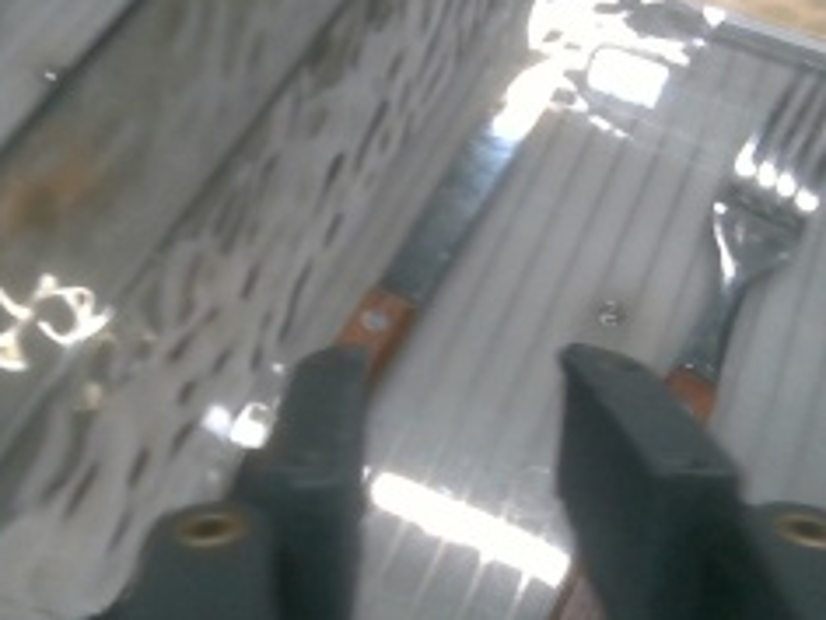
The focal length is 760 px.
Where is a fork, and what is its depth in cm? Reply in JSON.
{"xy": [768, 201], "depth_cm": 22.4}
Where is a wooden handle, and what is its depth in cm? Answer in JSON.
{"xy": [383, 320], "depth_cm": 20.3}
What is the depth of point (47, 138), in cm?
14.2
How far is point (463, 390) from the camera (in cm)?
19.7
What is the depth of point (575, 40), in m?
0.249
